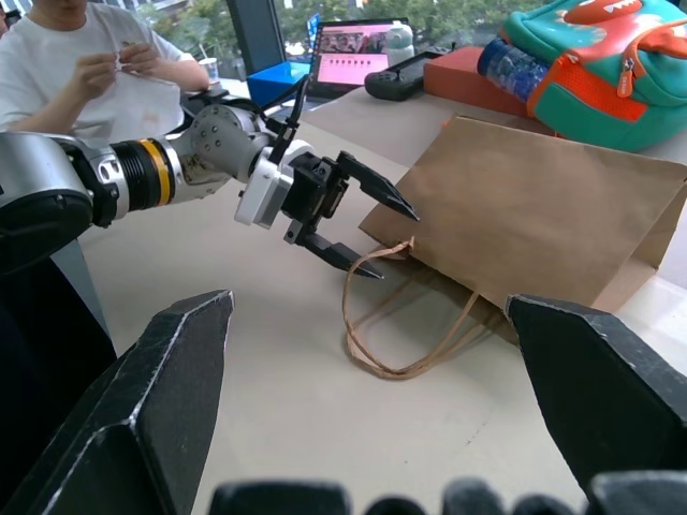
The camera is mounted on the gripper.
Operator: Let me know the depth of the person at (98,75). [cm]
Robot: approx. 88.1 cm
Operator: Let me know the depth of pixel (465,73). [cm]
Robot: approx. 62.0 cm
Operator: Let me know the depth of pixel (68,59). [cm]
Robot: approx. 103.0 cm
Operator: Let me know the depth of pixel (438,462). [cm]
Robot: approx. 25.1 cm
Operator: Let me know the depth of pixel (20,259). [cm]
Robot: approx. 26.0 cm
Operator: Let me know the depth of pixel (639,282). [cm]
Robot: approx. 32.0 cm
